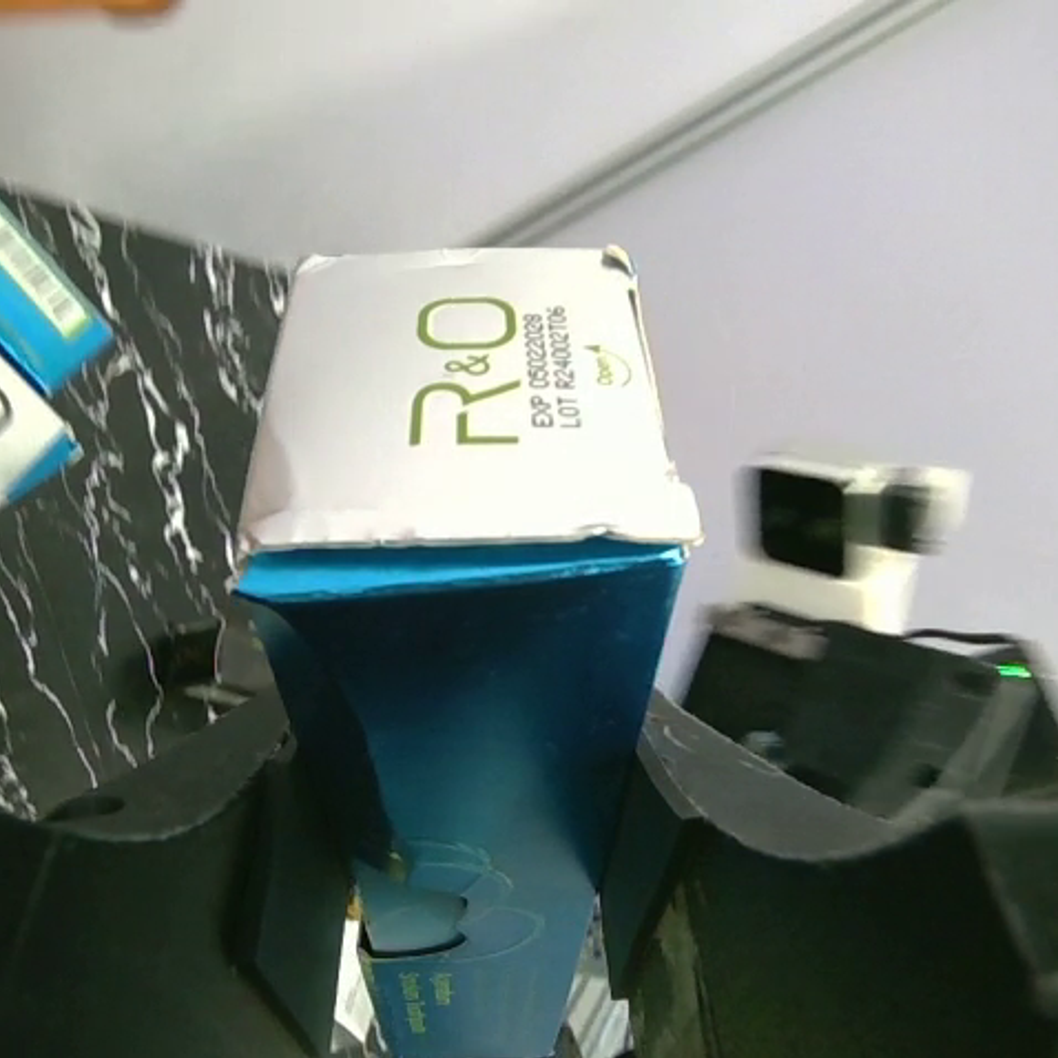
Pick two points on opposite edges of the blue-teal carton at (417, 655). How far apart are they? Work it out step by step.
Physical span ≈ 3.6 cm
Edges: (271, 655), (656, 655)
Apparent span = 656 - 271 = 385 px
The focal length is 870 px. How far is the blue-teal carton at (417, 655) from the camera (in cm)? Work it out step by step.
Depth = focal length * physical span / apparent span = 870 * 3.6 / 385 = 8.1 cm
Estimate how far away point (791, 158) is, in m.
0.837
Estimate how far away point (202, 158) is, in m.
0.638
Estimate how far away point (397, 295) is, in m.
0.098
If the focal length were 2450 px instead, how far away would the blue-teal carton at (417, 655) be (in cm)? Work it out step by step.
Depth = focal length * physical span / apparent span = 2450 * 3.6 / 385 = 22.9 cm
